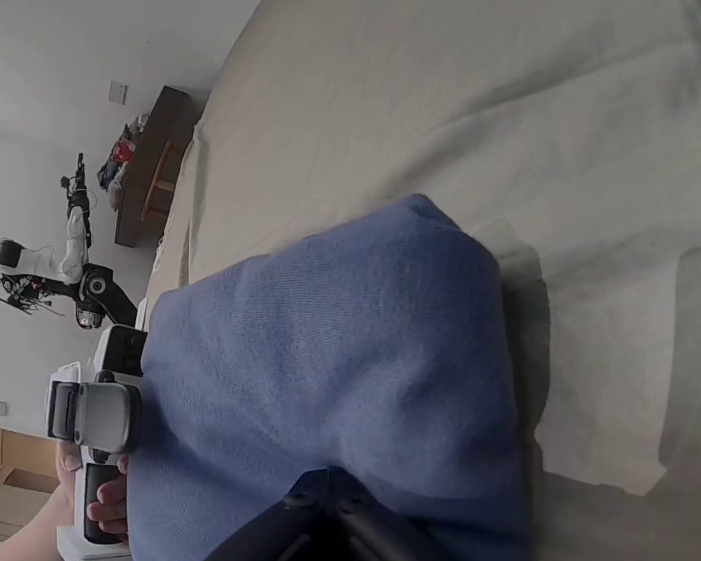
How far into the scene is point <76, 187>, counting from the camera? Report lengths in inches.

About 51.7 in

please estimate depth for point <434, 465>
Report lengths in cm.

About 7.1 cm

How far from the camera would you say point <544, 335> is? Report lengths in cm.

About 7.5 cm

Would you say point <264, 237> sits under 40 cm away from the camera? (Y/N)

Y

